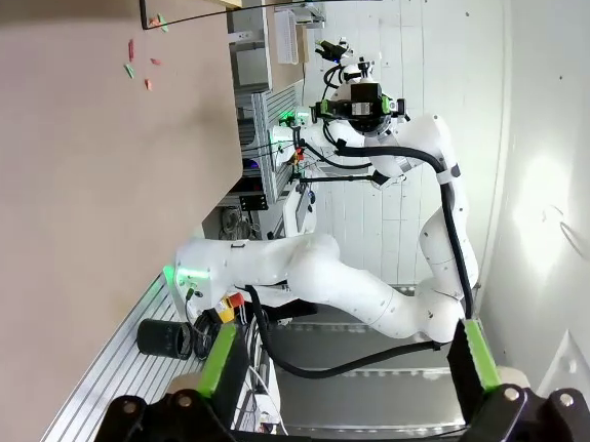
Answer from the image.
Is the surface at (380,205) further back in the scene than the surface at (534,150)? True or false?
True.

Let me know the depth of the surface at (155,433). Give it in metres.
0.09m.

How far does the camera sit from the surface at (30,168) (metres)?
0.31m.

